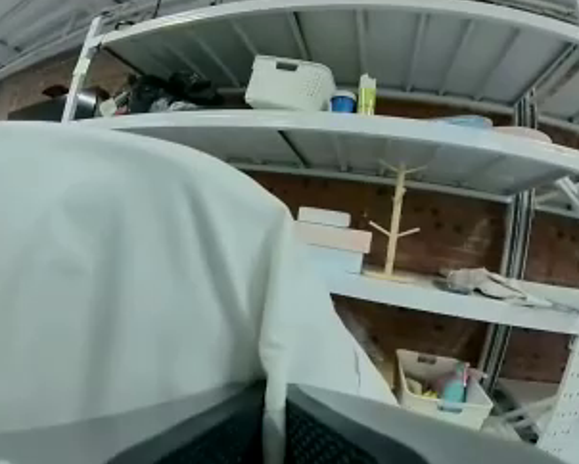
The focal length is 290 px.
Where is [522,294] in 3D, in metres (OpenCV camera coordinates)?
(0.575, 0.148, 0.595)

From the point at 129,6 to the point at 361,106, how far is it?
6.431 ft

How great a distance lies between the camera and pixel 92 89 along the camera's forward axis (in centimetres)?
117.2

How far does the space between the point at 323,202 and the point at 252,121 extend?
65.8cm

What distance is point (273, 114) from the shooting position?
780 millimetres

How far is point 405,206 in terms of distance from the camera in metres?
1.278

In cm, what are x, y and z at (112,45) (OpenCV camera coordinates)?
(-77.9, -84.3, 103.7)

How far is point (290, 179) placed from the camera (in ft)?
4.649

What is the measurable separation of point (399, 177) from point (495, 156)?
0.877 feet

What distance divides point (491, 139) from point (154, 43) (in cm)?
131.5

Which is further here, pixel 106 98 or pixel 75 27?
pixel 75 27

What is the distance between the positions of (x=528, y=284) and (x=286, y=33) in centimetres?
116.0

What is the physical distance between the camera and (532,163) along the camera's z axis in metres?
0.644

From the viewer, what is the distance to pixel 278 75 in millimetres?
784

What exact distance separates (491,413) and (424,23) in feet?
4.175

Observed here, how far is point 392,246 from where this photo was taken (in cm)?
78.5

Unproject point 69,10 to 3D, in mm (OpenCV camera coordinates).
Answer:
(-1937, -2020, 1829)

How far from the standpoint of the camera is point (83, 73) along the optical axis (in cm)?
102.1

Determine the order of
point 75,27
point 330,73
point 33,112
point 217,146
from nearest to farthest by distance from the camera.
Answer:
point 330,73 < point 217,146 < point 33,112 < point 75,27

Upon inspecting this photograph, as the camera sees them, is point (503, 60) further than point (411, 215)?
No

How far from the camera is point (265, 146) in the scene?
1.084 metres

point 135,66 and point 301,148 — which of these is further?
point 135,66

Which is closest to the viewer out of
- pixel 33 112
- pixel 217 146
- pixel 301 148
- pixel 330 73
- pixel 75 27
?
pixel 330 73
